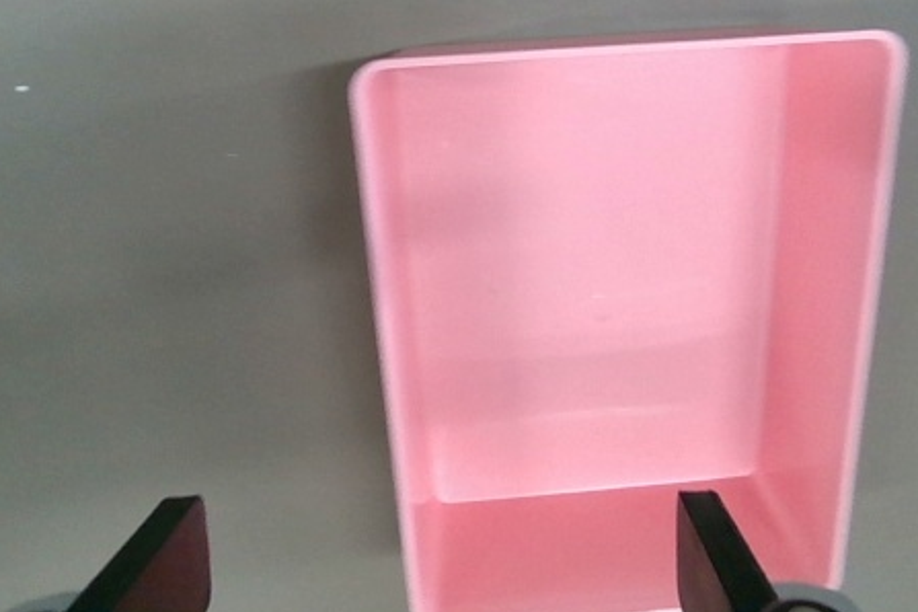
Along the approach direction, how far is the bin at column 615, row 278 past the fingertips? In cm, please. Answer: 31.8
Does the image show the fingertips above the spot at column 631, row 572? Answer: yes
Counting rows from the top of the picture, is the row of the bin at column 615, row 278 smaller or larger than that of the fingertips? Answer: smaller
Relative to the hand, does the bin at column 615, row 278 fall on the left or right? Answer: right
